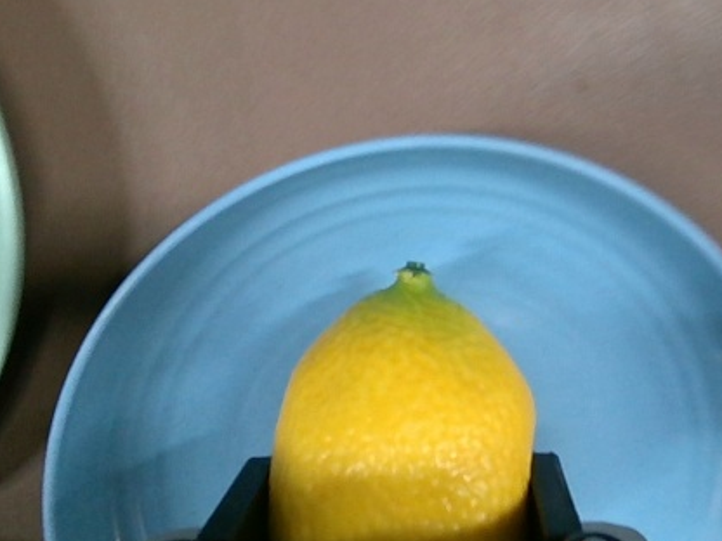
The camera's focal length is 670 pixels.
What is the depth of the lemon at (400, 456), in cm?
13.3
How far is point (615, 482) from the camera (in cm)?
19.2
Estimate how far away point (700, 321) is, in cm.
18.0
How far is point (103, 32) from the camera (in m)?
0.173
